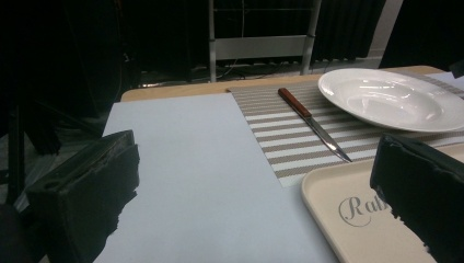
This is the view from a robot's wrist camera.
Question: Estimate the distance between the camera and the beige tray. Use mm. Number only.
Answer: 214

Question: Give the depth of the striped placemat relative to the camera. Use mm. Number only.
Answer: 310

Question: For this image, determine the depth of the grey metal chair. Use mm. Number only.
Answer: 1794

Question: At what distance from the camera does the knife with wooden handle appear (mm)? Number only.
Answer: 322

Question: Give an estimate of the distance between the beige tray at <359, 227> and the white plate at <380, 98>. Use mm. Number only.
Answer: 291

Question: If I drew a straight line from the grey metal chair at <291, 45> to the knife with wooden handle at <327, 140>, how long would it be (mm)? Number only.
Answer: 1647

